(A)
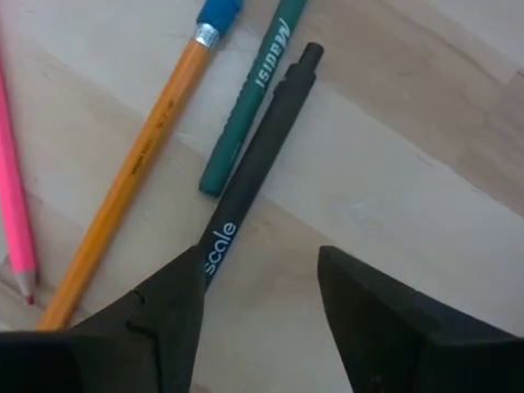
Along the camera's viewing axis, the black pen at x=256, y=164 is 4.5 inches out.
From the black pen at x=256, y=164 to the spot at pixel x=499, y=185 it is 3.4 inches.
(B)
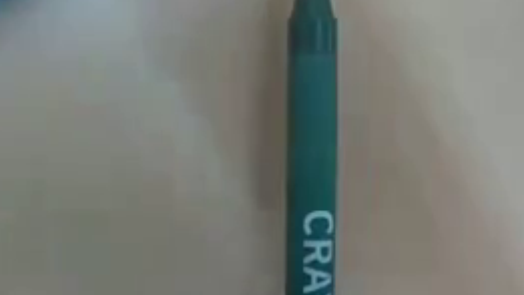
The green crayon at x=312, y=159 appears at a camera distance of 4.1 inches.
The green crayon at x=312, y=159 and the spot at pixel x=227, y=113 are 0.8 inches apart.
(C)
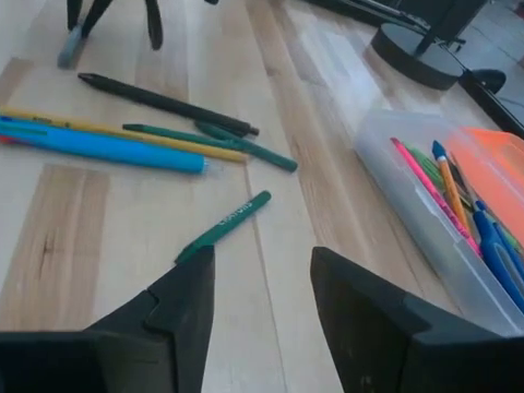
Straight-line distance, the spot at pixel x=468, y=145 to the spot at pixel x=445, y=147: 0.8 inches.
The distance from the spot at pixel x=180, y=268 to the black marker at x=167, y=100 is 8.5 inches.
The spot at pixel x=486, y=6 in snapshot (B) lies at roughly 5.1 inches from the camera.
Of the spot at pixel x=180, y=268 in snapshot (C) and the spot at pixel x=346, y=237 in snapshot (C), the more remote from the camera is the spot at pixel x=346, y=237 in snapshot (C).
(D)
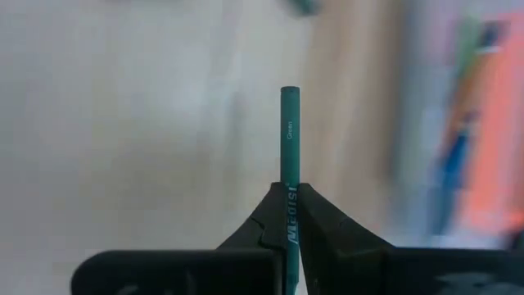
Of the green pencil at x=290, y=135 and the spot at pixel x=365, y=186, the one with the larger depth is the spot at pixel x=365, y=186.
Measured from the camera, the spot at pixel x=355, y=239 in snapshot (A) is 5.0 inches away.
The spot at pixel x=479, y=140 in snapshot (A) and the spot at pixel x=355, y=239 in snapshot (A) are 2.2 inches apart.
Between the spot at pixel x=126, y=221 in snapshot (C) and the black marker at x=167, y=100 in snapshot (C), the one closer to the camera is the spot at pixel x=126, y=221 in snapshot (C).
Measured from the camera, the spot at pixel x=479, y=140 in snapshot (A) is 5.1 inches away.
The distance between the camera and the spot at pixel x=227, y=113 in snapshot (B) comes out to 4.5 inches.
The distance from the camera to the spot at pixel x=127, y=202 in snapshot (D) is 4.2 inches.
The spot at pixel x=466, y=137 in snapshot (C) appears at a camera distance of 15.2 inches.
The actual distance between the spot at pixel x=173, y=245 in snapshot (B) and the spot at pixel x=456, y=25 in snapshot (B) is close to 2.6 inches.
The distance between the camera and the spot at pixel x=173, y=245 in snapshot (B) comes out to 4.4 inches.
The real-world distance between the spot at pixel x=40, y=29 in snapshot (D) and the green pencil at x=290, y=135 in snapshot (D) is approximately 3.6 inches.
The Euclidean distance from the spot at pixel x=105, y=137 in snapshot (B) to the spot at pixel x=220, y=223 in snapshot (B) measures 1.0 inches.
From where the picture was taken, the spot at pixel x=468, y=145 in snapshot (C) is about 15.0 inches away.
